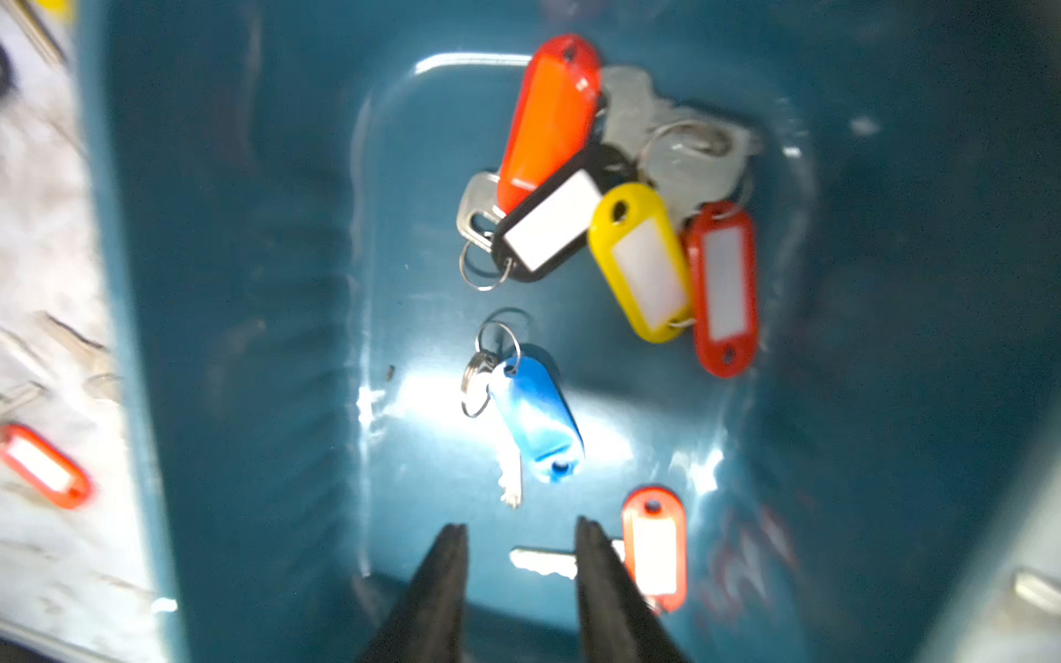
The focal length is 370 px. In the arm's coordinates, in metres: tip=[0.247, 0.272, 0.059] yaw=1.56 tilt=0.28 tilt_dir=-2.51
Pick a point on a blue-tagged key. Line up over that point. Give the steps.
Blue-tagged key: pixel (534, 419)
Where the gripper would land: (545, 453)
Gap right in the picture ≈ -0.004 m
Gap up in the picture ≈ 0.013 m
Picture right, in the arm's axes = (cos(yaw), sin(yaw)) = (cos(1.56), sin(1.56)) = (0.011, 1.000)
Picture up, in the arm's axes = (-sin(yaw), cos(yaw)) = (-1.000, 0.011)
Move = gap right * picture right + gap up * picture up = -0.004 * (0.011, 1.000) + 0.013 * (-1.000, 0.011) = (-0.013, -0.004) m
Goal = tip + move = (0.247, 0.272) + (-0.013, -0.004) = (0.234, 0.268) m
Distance to move = sqrt((-0.013)^2 + (-0.004)^2) = 0.014 m
Lined up before moving (within 0.02 m)? 0.014 < 0.02, so yes
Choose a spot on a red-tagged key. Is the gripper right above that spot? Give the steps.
Red-tagged key: pixel (655, 548)
Where the gripper would land: (545, 453)
Gap right in the picture ≈ 0.041 m
Gap up in the picture ≈ -0.032 m
Picture right, in the arm's axes = (cos(yaw), sin(yaw)) = (cos(1.56), sin(1.56)) = (0.011, 1.000)
Picture up, in the arm's axes = (-sin(yaw), cos(yaw)) = (-1.000, 0.011)
Move = gap right * picture right + gap up * picture up = 0.041 * (0.011, 1.000) + (-0.032) * (-1.000, 0.011) = (0.032, 0.041) m
Goal = tip + move = (0.247, 0.272) + (0.032, 0.041) = (0.279, 0.313) m
Distance to move = sqrt(0.032^2 + 0.041^2) = 0.052 m
Lined up (within 0.02 m)? 0.052 >= 0.02, so no
